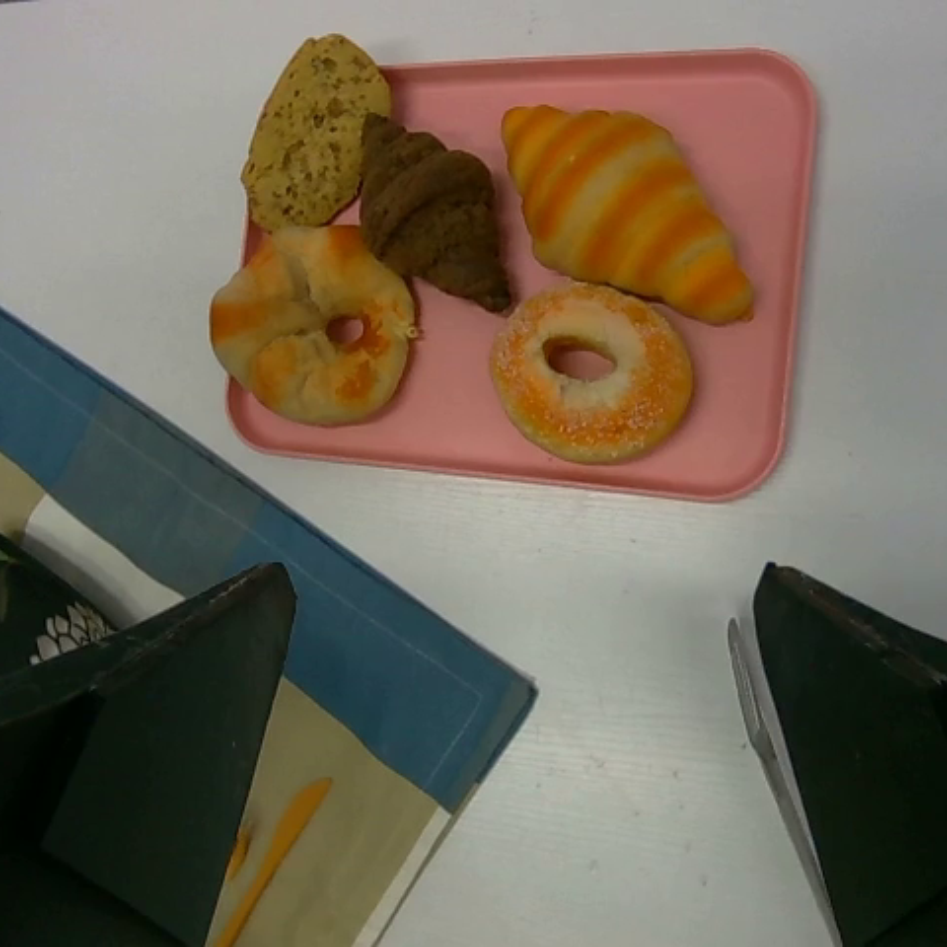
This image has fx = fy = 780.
Say someone nudges the bread seen at (302, 168) straight toward the middle of the picture. Would it slide left or right?
[1] left [2] right
Answer:
[2] right
Swinging the camera to the right, is the pink rectangular tray seen at (736, 107) lost from view later or earlier than the middle of the current shot?
[1] earlier [2] later
Answer:
[2] later
Pushing the bread seen at (302, 168) from its left side in the image, would it travel toward the middle or the edge of the photo?
[1] the middle [2] the edge
Answer:
[1] the middle
